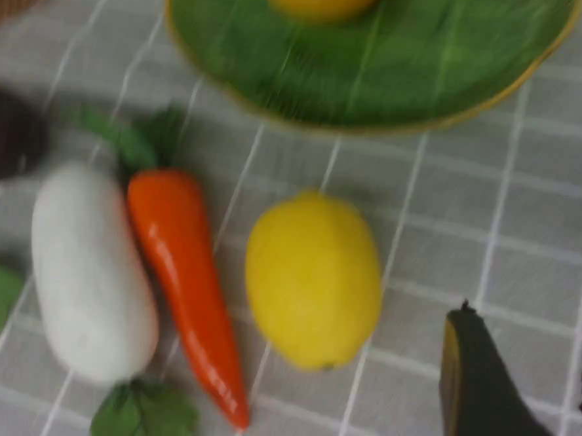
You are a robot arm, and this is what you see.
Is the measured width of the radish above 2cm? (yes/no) Yes
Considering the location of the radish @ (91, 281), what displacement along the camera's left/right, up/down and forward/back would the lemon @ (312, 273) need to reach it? Left 10.3cm, down 0.5cm and forward 1.4cm
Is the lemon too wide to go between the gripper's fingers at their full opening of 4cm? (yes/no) Yes
